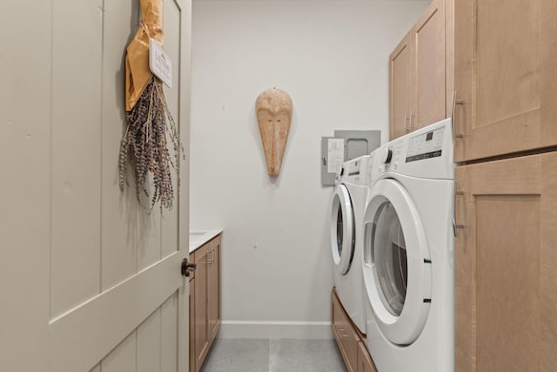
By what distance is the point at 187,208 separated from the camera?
4.05ft

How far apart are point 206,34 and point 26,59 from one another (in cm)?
238

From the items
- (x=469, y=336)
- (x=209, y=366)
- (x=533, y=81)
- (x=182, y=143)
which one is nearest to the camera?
(x=533, y=81)

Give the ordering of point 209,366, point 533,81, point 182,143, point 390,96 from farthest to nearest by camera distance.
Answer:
point 390,96, point 209,366, point 182,143, point 533,81

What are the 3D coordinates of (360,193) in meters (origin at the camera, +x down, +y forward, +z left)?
(0.04, 1.65, -0.42)

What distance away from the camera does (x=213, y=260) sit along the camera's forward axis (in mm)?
2256

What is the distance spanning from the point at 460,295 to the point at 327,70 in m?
2.15

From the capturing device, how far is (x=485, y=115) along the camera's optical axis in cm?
75

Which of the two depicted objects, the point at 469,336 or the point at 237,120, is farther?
the point at 237,120

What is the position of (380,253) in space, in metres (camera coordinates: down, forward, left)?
(0.29, 1.40, -0.44)

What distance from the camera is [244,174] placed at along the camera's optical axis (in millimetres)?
2602

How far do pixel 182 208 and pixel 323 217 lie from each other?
5.21 ft

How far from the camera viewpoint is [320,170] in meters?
2.60

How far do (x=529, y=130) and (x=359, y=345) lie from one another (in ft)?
4.21

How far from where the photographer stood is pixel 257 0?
2.58m

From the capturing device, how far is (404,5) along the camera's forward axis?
8.45 feet

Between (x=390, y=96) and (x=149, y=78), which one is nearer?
(x=149, y=78)

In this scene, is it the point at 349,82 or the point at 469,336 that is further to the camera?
the point at 349,82

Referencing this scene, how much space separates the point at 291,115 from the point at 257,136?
12.6 inches

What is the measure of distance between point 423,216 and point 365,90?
73.6 inches

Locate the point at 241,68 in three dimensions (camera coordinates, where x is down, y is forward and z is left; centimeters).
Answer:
(-94, 261, 30)

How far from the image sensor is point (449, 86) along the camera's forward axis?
1658 mm

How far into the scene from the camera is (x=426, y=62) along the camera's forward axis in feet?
6.29
